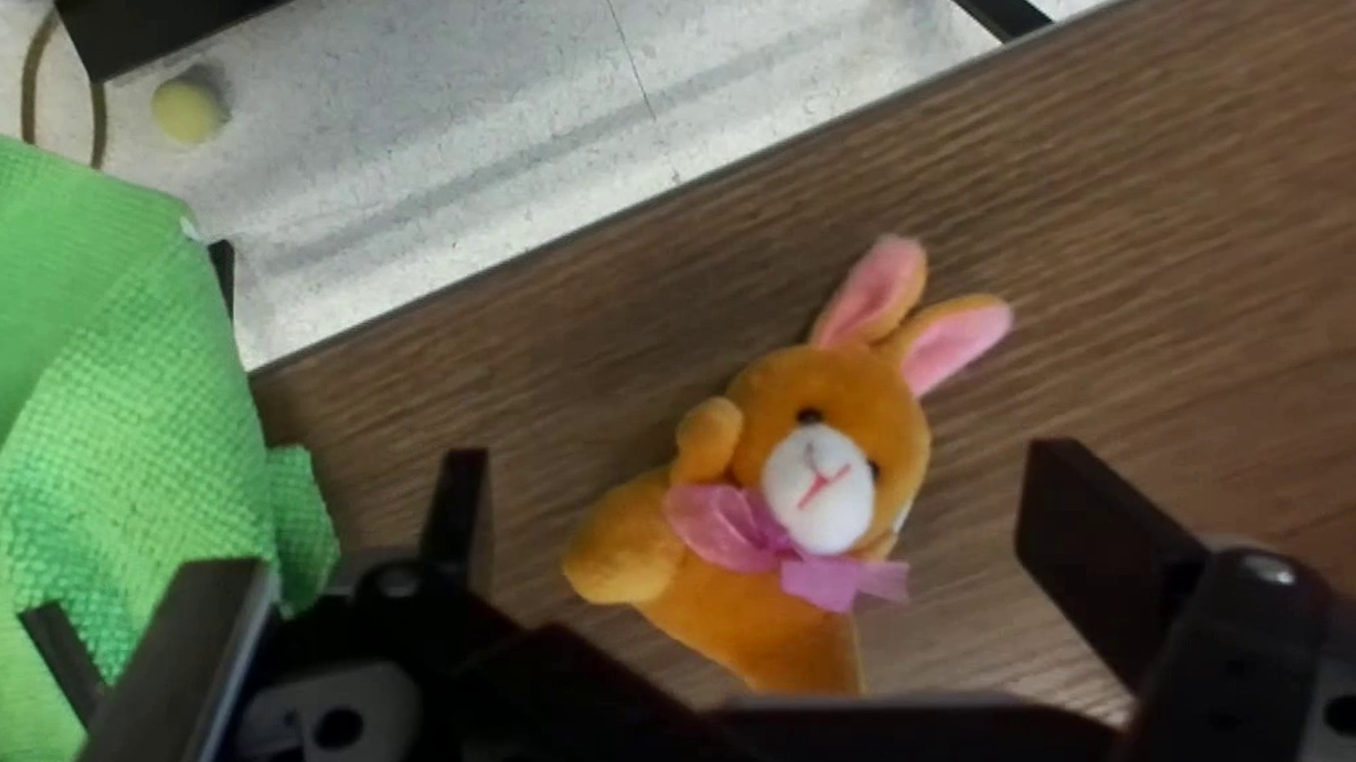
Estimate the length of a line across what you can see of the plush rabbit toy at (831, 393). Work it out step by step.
Physical size: about 8.0 cm
Edges: (697, 650), (912, 241)
Apparent size = sqrt((912 - 697)^2 + (650 - 241)^2) = 462 px
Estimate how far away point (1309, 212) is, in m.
0.186
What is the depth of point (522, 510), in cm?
20.1
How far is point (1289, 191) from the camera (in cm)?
18.5
